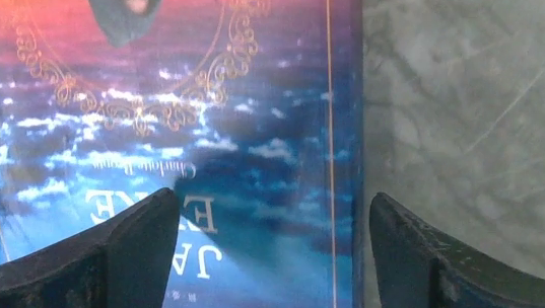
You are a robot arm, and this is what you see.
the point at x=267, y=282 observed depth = 15.0 cm
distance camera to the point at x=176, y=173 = 14.6 cm
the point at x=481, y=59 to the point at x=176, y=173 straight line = 10.3 cm
